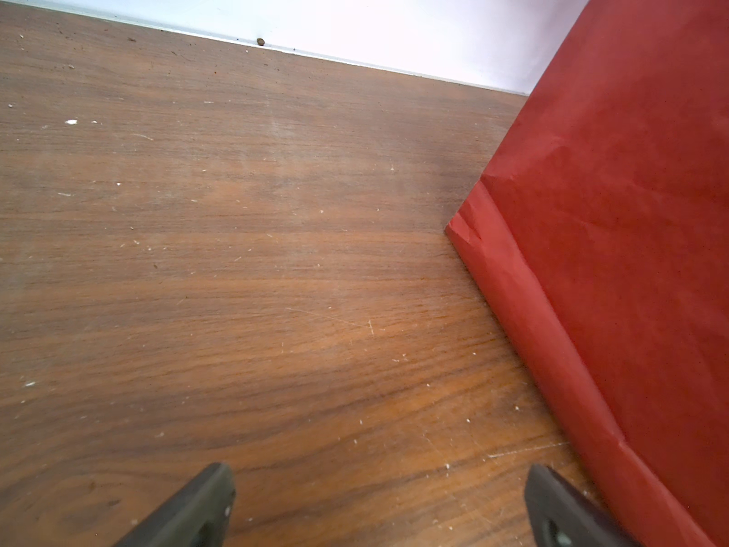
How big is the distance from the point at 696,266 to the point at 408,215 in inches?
6.85

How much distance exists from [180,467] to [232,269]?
0.10 metres

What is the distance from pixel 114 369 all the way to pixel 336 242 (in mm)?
139

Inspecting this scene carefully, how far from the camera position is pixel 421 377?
0.598 ft

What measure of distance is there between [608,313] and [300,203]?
0.20 metres

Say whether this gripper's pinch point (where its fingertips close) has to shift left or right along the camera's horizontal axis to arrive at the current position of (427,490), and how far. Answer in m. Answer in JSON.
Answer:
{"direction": "right", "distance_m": 0.029}

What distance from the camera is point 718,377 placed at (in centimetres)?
11.1

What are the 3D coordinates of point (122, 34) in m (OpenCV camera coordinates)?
(-0.210, -0.194, 0.285)

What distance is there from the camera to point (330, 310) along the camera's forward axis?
7.54 inches

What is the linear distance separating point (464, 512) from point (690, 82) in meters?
0.19

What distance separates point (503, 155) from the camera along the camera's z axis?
0.19 m

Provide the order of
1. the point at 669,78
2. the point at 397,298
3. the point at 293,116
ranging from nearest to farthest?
1. the point at 669,78
2. the point at 397,298
3. the point at 293,116

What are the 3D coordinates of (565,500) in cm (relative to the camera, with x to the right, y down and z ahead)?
(5.0, 5.3, 7.1)

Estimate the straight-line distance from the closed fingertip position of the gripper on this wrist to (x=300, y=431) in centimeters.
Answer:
7.1

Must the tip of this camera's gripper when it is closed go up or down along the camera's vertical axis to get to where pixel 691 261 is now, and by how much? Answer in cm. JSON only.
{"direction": "up", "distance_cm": 6.0}

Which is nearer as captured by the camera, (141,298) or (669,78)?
(669,78)

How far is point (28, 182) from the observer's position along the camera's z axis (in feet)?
0.62

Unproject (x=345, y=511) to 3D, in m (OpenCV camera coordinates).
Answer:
(-0.009, 0.104, 0.138)

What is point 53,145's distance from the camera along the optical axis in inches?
8.14

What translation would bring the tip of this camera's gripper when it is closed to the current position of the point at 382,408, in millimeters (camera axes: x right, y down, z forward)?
(7, 15, 75)

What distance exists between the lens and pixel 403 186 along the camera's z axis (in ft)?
0.90

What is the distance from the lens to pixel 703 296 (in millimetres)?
112

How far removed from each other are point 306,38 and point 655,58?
13.94 inches

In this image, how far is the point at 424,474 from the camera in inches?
6.07

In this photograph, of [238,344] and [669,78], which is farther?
[238,344]

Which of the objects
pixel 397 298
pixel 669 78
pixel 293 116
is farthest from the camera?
pixel 293 116

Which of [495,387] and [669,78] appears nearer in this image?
[669,78]
